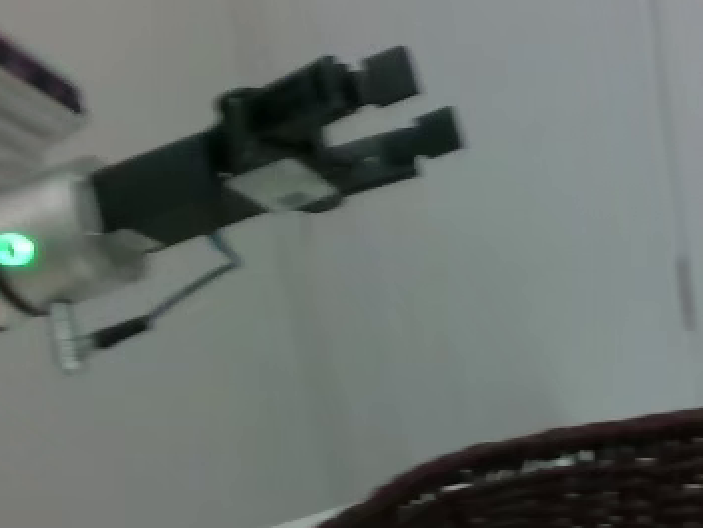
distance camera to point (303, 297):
111.6 cm
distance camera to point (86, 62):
104.2 cm
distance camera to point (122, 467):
110.2 cm
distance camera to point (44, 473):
108.4 cm
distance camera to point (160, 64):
105.7 cm
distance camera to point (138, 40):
104.9 cm
